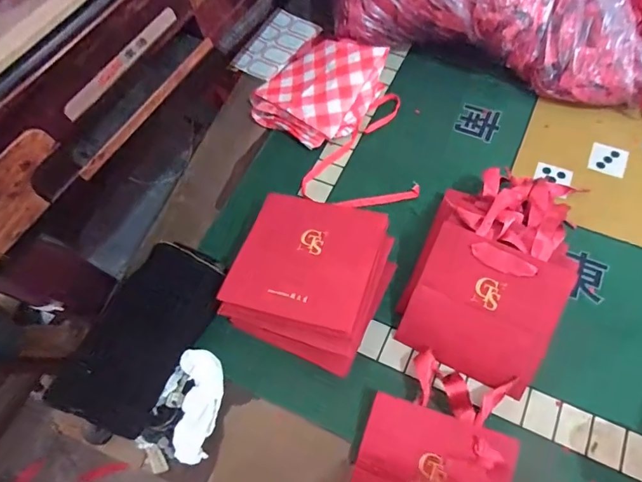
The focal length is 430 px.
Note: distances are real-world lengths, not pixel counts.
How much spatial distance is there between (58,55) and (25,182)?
0.11 meters

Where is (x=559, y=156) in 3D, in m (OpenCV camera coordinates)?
(0.307, -0.109, 0.527)

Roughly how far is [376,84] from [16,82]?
15.48 inches

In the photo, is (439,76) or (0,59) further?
(439,76)

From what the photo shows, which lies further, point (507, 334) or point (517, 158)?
point (517, 158)

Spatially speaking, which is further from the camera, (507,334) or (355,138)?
(355,138)

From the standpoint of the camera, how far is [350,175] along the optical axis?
1.847 ft

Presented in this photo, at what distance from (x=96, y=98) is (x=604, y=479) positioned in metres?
0.58

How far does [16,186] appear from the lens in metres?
0.38

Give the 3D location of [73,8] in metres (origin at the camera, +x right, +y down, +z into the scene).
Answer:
(-0.200, -0.189, 0.367)

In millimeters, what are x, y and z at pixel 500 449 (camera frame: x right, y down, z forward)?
(167, 193, 383)

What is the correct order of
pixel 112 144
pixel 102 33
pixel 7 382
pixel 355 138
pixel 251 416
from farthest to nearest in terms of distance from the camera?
1. pixel 7 382
2. pixel 355 138
3. pixel 251 416
4. pixel 112 144
5. pixel 102 33

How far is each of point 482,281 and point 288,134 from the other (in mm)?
338

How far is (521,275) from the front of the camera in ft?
1.33

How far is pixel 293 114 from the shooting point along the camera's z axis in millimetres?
566

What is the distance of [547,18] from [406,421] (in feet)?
1.68

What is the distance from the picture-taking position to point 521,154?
535 millimetres

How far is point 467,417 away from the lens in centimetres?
40.1

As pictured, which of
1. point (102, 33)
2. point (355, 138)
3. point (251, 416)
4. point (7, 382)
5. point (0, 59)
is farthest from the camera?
point (7, 382)

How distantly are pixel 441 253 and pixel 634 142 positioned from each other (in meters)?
0.33

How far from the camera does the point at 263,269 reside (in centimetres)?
43.9

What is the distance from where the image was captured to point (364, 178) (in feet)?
1.86

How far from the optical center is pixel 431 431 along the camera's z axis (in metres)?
0.40
